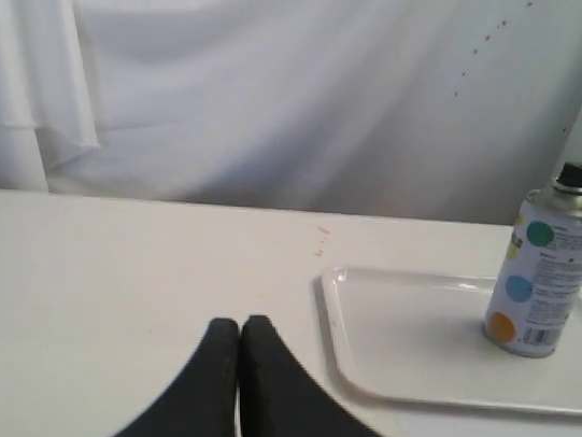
**Which way is the tray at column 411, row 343, left or right of the gripper jaws?**
Right.

**Quick check: fingertips to the can, along the approach axis, how far? Report lengths in meters.**
0.301 metres.

**Is the gripper currently to the right of the can, so that it must move left? (Y/N)**
N.

**Approach-axis distance from fingertips to the tray, please. Report lengths in meters.**
0.312 metres.

